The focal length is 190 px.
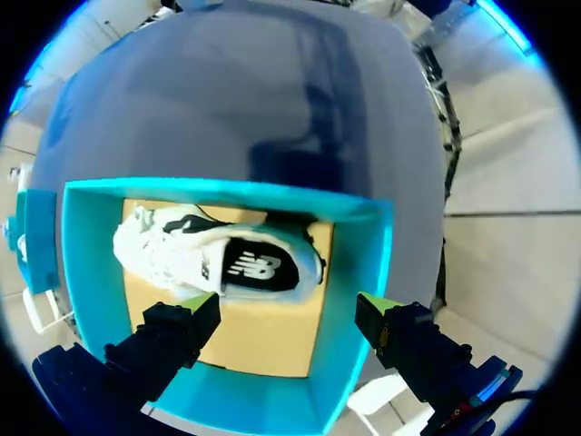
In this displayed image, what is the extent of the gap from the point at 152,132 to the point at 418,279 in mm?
554

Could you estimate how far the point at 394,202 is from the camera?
0.278m

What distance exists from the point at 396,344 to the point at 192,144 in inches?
12.93

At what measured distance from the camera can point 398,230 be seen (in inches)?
10.95

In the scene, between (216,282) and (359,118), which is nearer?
(216,282)

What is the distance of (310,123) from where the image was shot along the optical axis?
26.9cm

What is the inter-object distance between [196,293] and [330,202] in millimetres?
142

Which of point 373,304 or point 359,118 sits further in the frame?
point 359,118

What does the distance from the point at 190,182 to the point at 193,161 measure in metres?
0.168

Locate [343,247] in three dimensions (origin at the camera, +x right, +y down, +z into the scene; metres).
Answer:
(0.065, 0.030, 0.220)

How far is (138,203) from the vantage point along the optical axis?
24.7 centimetres

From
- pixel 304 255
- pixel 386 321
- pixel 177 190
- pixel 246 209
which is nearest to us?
pixel 386 321

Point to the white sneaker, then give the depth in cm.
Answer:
(219, 259), 15.3 cm

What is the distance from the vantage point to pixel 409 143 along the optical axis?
0.922ft

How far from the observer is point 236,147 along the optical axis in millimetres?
263

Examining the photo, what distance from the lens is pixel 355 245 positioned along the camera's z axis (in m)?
0.183

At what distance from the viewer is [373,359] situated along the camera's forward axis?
277 millimetres

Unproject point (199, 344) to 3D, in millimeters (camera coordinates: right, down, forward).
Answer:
(-45, 62, 75)
